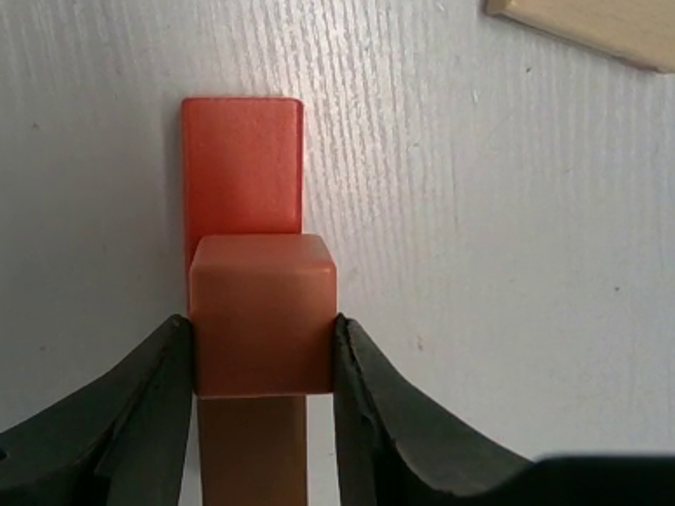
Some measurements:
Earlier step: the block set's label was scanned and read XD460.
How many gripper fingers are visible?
There are two gripper fingers visible.
What is the true 3D distance from the spot at x=68, y=98 to the brown bar near x=255, y=464? Answer in millimetres. Leave out the unit.
113
Who is nearer to the camera, the spot at x=414, y=402 or the pink-orange cube near x=262, y=313?
spot at x=414, y=402
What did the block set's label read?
The block set's label read XD460.
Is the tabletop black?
No, the tabletop is whitish-grey.
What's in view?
Gripper fingers, several blocks, a pale surface
Now find how far the pink-orange cube near x=262, y=313 is from the orange-red bar near x=241, y=168. Answer in millimetres. Leave out the unit.
43
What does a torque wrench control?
How tightly a fastener is turned
Is the camera closer to the orange-red bar near x=241, y=168 than to the spot at x=379, y=72?
Yes
